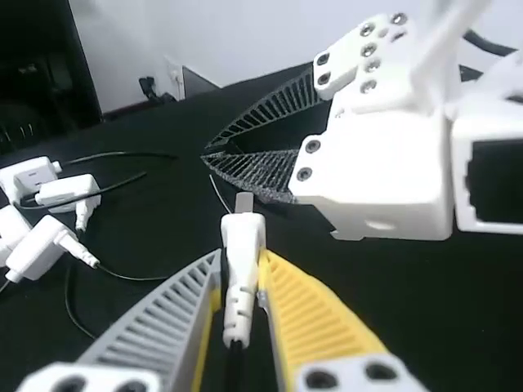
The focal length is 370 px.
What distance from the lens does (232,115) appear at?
0.506m

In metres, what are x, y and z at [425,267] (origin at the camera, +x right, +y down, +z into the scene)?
(0.148, 0.065, 0.319)

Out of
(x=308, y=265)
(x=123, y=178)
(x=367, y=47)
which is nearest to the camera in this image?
(x=367, y=47)

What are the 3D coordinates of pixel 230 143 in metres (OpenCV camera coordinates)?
(-0.010, -0.021, 0.168)

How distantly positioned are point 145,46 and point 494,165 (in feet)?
5.188

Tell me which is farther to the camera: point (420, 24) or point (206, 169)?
point (206, 169)

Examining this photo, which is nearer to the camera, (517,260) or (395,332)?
(395,332)

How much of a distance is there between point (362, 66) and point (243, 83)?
478 mm

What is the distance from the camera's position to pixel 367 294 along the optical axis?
30.1 centimetres

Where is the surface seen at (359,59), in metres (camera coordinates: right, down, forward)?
(0.036, -0.044, 0.125)

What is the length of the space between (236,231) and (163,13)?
1354 millimetres

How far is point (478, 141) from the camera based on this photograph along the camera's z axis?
9.6 centimetres

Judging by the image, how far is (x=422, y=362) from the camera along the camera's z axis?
25.9cm

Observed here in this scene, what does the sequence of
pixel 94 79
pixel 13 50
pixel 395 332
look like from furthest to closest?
1. pixel 94 79
2. pixel 13 50
3. pixel 395 332

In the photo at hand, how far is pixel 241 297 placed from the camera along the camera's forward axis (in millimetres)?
111

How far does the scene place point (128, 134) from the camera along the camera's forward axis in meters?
0.466

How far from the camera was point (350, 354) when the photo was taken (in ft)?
0.266

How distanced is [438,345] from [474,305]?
50 mm

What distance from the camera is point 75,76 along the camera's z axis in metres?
1.476

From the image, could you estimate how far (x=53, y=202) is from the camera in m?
0.352

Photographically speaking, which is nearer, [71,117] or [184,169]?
[184,169]

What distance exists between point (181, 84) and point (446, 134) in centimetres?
141.9

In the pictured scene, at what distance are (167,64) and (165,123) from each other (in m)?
1.057
